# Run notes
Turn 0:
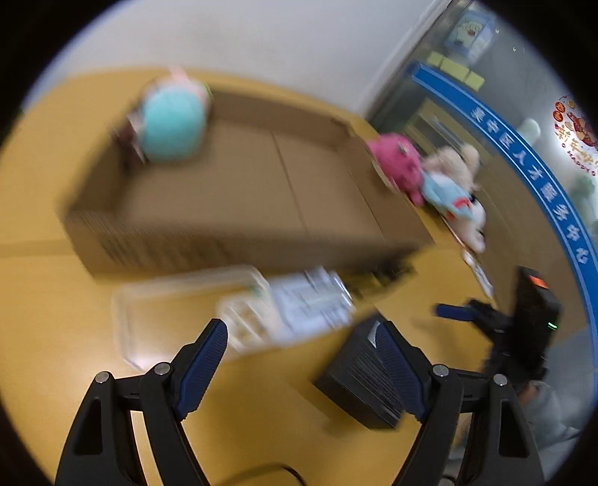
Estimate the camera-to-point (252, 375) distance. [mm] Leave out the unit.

187

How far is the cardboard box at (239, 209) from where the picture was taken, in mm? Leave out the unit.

279

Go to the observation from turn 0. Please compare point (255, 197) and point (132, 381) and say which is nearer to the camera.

point (132, 381)

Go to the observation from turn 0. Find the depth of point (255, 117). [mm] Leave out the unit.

371

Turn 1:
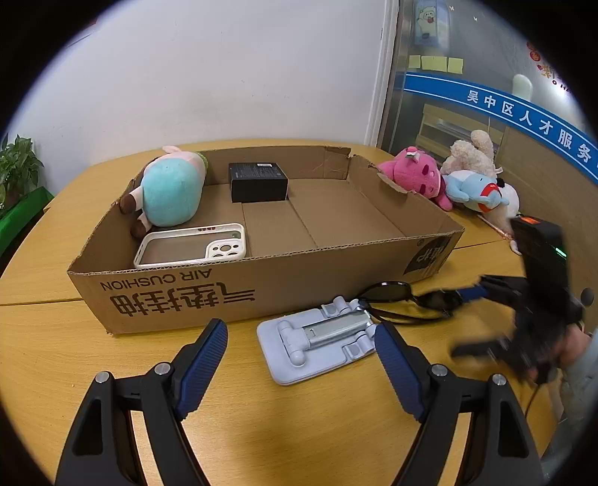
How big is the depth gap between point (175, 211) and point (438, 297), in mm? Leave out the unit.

41

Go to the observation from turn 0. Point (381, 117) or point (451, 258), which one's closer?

point (451, 258)

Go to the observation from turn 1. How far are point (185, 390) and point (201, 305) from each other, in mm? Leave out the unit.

121

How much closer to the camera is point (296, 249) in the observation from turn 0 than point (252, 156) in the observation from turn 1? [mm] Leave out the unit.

217

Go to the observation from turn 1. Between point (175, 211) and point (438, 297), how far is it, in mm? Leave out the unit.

349

